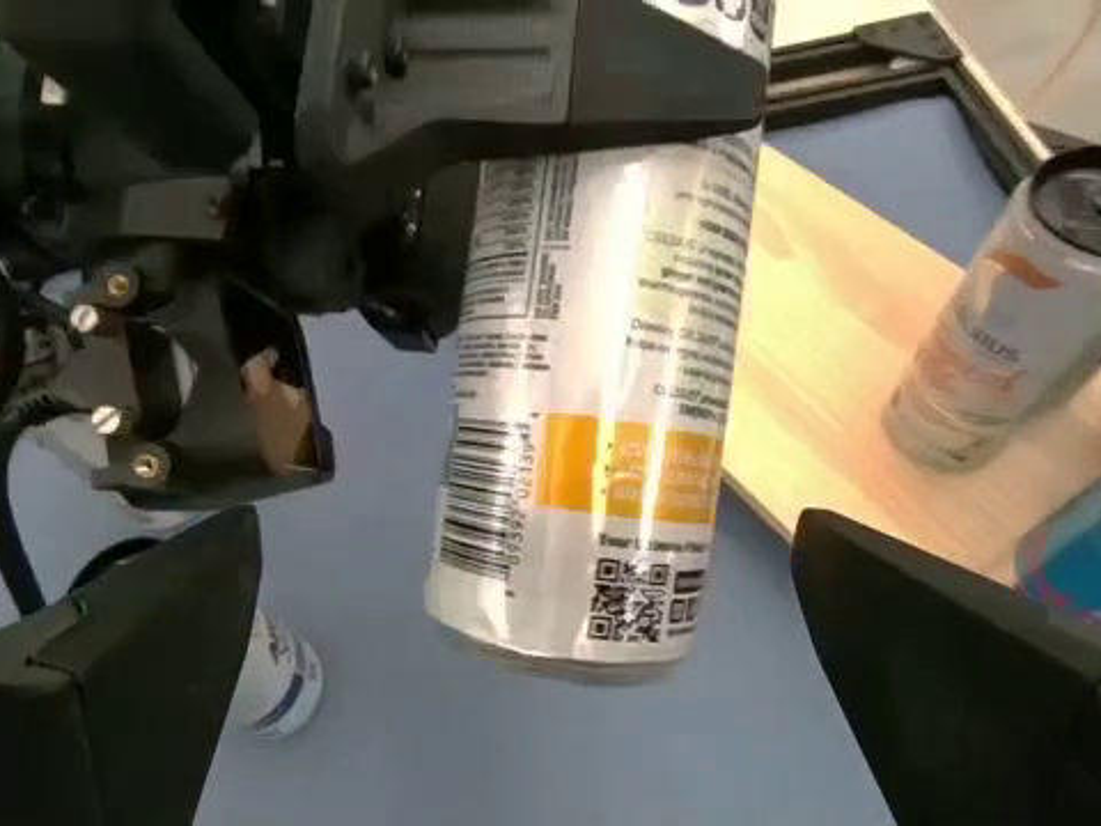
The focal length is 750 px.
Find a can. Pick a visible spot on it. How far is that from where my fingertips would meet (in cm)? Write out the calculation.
Where the fingertips would meet: at (542, 543), depth ≈ 10.9 cm
Can: at (1079, 271), depth ≈ 25.2 cm
Forward = object depth - fingertip depth = 25.2 - 10.9 = 14.3 cm
Right of the fingertips ≈ 19.8 cm
Down from the fingertips ≈ -6.8 cm
Distance = √(forward² + right² + down²) = √(14.3² + 19.8² + (-6.8)²) = 25.4 cm
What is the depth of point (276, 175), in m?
0.151
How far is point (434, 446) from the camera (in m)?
0.470
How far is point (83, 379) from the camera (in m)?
0.151
